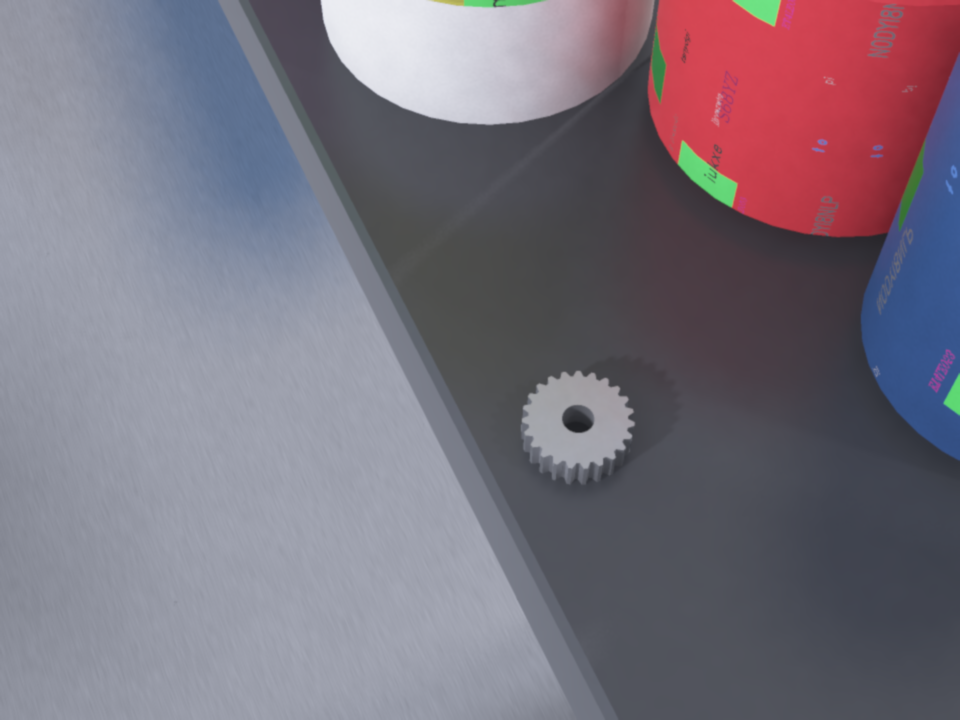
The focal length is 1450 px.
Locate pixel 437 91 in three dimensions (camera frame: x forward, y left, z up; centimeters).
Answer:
(35.5, 1.0, 6.6)

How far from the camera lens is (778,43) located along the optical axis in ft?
0.962

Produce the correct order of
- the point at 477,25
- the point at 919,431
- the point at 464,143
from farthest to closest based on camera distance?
the point at 464,143, the point at 477,25, the point at 919,431

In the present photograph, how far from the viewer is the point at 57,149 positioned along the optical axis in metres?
1.229

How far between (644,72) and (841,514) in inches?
5.12

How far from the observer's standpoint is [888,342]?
30.5cm

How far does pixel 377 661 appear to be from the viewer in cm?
98.9

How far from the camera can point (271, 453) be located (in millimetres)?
1074

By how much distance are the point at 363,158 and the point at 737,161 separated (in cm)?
9.2

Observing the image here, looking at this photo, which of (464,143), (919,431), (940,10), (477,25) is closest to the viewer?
(940,10)

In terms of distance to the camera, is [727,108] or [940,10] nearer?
[940,10]

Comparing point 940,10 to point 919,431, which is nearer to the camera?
point 940,10

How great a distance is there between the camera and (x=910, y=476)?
310mm

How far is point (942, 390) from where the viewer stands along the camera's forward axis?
29.3cm

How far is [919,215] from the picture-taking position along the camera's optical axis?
0.279m

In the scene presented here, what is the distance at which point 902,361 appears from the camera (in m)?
0.301

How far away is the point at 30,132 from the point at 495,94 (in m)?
0.976

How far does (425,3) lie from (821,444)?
0.437ft

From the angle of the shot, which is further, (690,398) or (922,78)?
(690,398)

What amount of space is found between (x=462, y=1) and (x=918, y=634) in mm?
169

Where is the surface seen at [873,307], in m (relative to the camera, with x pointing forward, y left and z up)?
(0.312, -0.085, 0.011)

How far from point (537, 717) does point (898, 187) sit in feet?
2.315

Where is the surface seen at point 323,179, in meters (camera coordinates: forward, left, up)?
(0.365, 0.039, 0.046)
